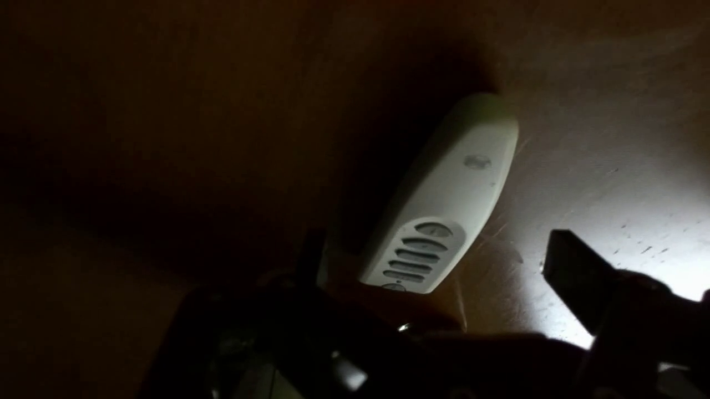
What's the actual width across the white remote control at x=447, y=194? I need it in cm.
5.0 centimeters
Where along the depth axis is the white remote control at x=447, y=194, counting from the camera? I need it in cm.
20.3 centimeters
